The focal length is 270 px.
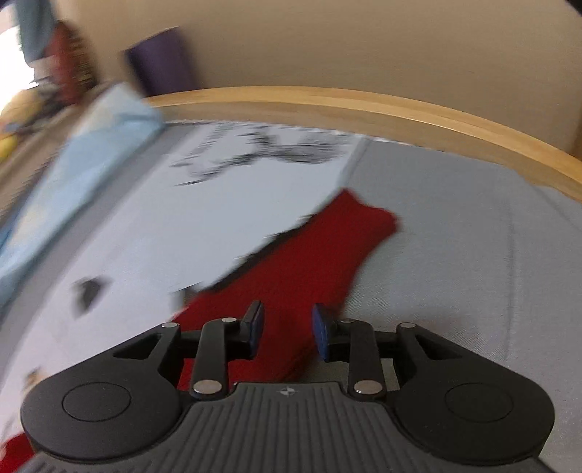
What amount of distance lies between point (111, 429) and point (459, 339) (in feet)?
0.660

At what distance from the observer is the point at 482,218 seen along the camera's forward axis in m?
0.215

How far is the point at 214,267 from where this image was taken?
0.244 m

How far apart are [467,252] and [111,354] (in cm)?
24.8

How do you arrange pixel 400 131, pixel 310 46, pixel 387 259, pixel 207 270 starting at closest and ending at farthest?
pixel 387 259
pixel 207 270
pixel 400 131
pixel 310 46

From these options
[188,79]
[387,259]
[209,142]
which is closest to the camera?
[387,259]

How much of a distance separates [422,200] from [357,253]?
94mm

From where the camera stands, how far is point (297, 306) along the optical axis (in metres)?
0.185

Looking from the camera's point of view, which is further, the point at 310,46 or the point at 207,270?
the point at 310,46

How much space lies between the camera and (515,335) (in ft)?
0.474

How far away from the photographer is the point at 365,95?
0.326 m

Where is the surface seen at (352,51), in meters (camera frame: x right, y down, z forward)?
(0.165, -0.504, 0.566)

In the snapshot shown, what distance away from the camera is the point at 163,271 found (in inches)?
9.96

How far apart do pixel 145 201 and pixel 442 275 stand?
36.4 cm

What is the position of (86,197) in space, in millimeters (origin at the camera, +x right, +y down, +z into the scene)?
(-372, -87, 394)

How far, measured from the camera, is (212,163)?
357 mm

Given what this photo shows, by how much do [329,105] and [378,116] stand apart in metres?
0.069

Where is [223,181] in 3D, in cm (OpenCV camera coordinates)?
(-8.2, -7.8, 32.4)

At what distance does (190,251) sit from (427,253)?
223mm

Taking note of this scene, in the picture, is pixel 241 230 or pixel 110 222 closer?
pixel 241 230

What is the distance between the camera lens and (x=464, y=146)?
0.880 ft

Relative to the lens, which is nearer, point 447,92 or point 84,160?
point 84,160

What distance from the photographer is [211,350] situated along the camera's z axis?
0.075 m
